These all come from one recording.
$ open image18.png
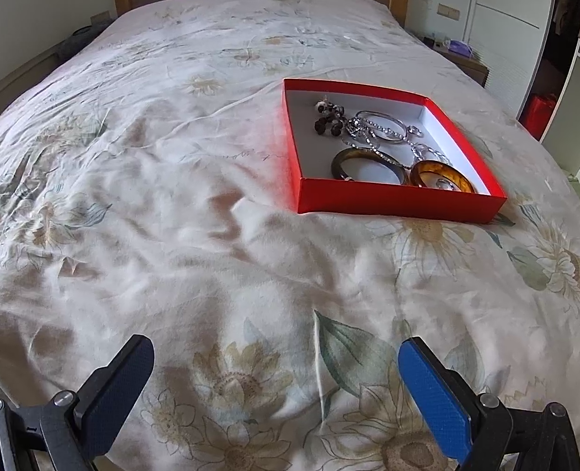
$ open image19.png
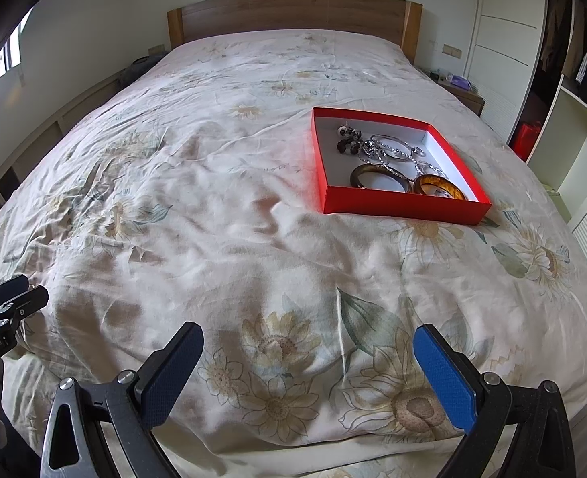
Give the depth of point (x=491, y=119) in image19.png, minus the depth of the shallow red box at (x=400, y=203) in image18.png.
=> 93.8 centimetres.
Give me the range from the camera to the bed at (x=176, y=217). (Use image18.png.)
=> 22.2 centimetres.
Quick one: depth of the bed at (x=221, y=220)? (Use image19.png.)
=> 24.4 centimetres.
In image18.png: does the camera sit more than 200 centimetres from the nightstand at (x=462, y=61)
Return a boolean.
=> False
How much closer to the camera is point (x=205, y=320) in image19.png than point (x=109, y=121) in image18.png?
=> 19.1 centimetres.
